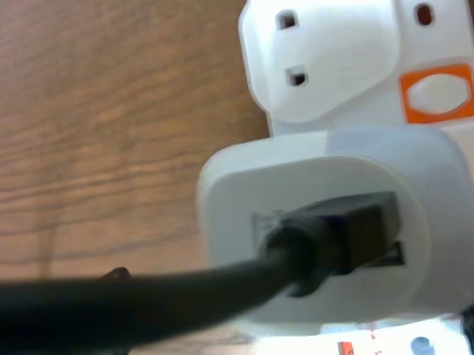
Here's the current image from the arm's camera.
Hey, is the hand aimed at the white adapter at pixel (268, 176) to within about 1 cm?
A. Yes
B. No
B. No
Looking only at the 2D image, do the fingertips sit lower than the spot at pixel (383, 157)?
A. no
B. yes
B. yes
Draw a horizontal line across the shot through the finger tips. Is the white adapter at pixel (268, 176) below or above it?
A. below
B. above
B. above
